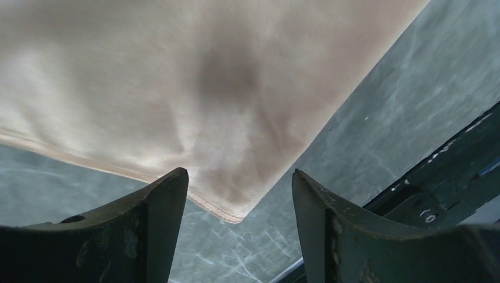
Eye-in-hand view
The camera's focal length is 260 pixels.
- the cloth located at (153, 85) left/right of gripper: left
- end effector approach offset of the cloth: 2.9 cm
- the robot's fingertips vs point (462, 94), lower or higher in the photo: lower
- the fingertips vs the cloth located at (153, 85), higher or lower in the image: lower
